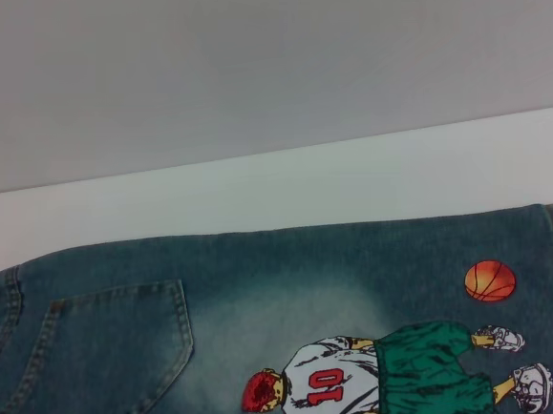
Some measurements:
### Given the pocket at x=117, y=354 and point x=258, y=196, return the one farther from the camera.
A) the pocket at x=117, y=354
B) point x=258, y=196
B

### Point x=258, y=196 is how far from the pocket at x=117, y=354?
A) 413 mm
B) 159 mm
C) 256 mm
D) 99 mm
B

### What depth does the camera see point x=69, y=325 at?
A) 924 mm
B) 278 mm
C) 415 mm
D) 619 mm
C

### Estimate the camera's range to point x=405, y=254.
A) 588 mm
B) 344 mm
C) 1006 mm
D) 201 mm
B

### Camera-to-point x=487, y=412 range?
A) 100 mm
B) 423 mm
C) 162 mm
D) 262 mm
D

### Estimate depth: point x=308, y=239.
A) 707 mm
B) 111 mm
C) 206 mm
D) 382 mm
D

